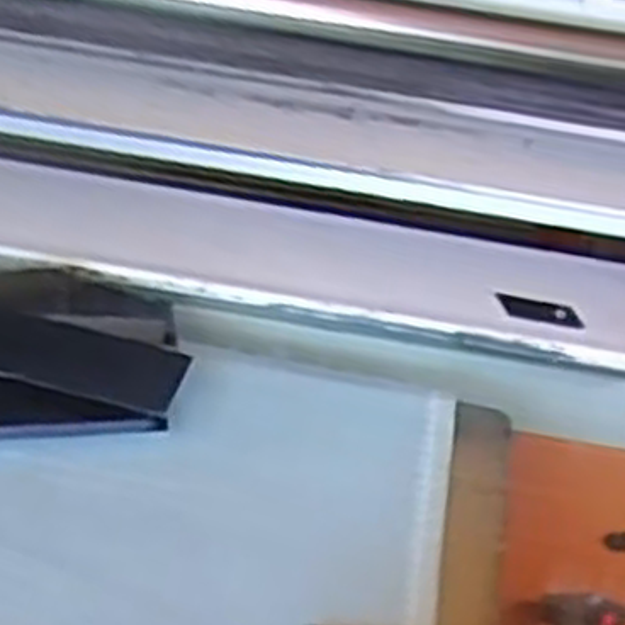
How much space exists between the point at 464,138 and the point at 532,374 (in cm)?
14.9

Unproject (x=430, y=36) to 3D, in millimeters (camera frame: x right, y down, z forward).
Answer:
(54, -126, 568)

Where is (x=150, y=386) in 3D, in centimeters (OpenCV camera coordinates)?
(-8.1, 3.7, 61.6)

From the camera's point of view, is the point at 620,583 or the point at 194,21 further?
the point at 620,583

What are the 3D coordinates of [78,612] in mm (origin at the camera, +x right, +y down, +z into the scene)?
(-101, 130, 530)

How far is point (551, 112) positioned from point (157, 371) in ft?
0.759

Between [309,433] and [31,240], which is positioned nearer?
[309,433]

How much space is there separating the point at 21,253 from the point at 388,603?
29.6 cm

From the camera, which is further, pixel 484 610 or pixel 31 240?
pixel 31 240

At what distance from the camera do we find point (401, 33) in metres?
0.571

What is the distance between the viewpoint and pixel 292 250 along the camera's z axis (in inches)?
27.79

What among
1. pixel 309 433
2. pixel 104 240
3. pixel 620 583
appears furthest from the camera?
pixel 620 583

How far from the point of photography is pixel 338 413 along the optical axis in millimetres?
626

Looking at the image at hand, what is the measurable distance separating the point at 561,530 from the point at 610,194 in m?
0.251

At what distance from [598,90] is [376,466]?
207mm

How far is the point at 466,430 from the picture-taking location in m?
0.635

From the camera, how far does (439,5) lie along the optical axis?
572 mm

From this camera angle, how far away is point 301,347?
676 mm

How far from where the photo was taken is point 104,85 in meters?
0.617

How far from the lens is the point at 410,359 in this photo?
677mm

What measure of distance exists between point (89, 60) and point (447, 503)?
275mm

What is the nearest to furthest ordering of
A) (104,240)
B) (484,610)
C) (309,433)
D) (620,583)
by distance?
(484,610) < (309,433) < (104,240) < (620,583)

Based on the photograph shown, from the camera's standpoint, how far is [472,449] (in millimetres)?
625
